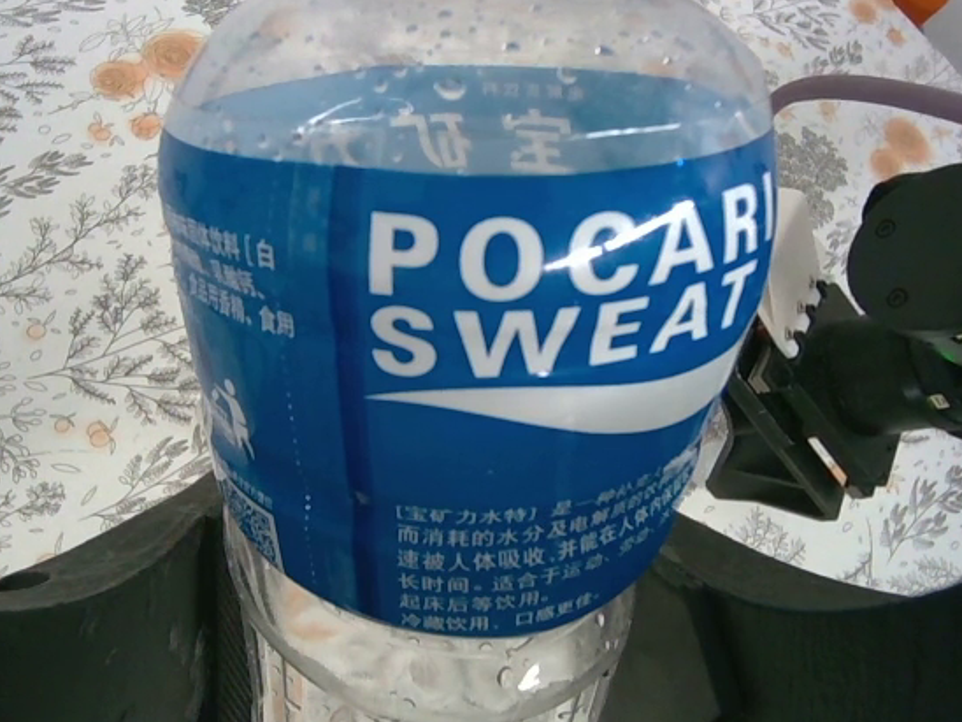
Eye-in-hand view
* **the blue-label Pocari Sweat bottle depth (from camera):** 5cm
